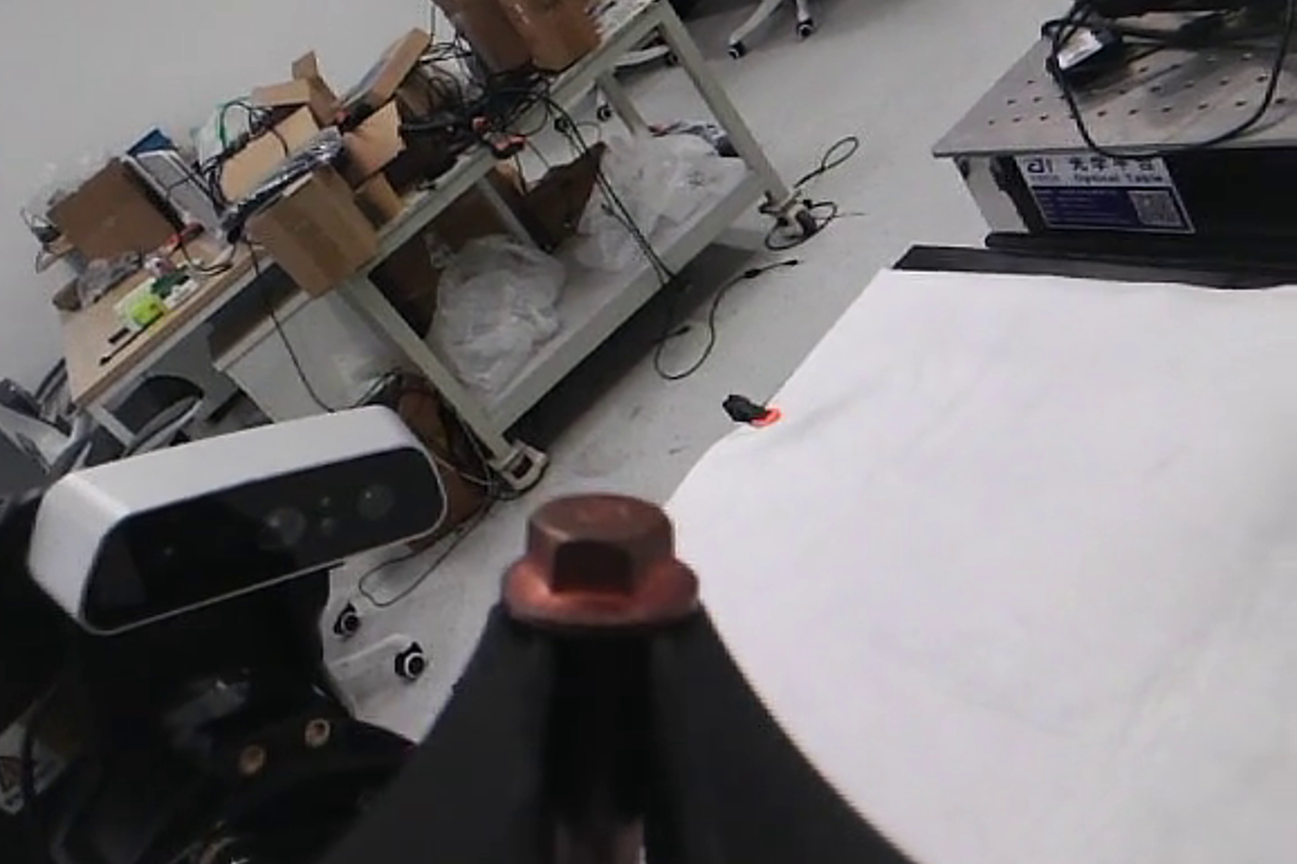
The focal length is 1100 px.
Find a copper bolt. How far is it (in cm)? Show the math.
Pixel: (602, 568)
Edge pixels: (601, 497), (601, 627)
Size in the image = 627 - 497 = 130 px
True size: about 1.3 cm
Distance = focal length * true size / size in the image = 1100 * 1.3 / 130 = 11.0 cm
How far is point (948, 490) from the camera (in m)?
0.661
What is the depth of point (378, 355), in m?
2.975
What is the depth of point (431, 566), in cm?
265.7
